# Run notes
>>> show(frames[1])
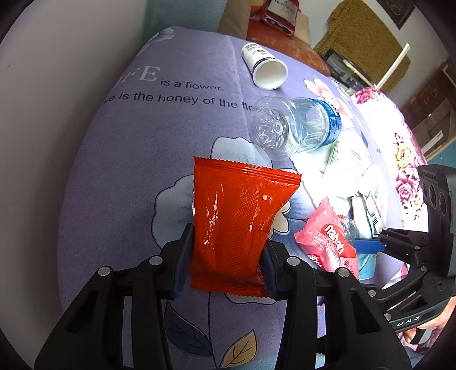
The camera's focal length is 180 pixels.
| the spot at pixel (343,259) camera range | 0.136 meters |
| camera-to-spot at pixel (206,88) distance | 0.209 meters |
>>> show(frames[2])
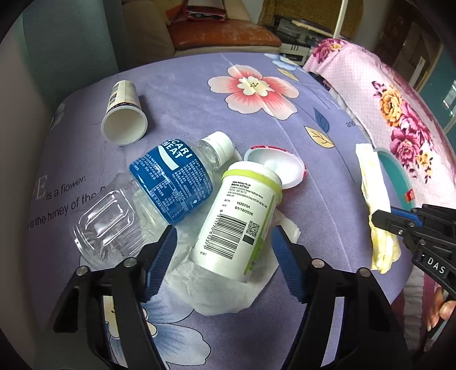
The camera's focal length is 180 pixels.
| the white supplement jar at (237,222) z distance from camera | 0.115 meters |
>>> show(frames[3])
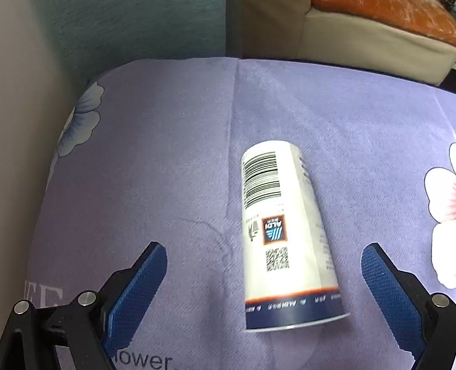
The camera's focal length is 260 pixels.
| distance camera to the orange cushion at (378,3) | 0.531 meters |
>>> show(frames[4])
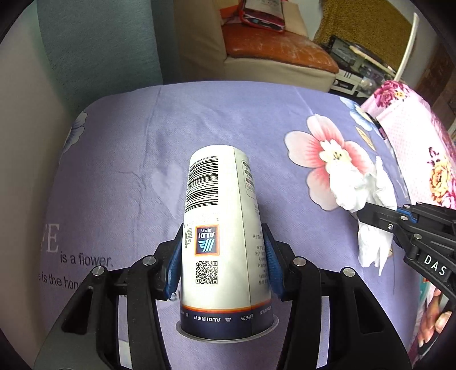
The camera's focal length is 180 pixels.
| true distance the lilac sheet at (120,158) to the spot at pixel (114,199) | 0.053 meters |
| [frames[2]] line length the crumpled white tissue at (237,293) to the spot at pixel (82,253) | 0.128 meters |
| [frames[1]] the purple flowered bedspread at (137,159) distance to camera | 0.143 meters |
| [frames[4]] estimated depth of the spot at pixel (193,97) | 0.239 meters |
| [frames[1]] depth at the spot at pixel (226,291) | 0.102 meters |
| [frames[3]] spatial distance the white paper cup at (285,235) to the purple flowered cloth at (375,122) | 0.162 meters |
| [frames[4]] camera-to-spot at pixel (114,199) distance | 0.166 meters |
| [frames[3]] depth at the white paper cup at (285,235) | 0.124 meters |
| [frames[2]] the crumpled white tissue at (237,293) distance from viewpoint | 0.130 meters |
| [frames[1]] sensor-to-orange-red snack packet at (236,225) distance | 0.099 meters |
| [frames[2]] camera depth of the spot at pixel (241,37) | 0.687 meters |
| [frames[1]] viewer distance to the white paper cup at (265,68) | 0.214 meters |
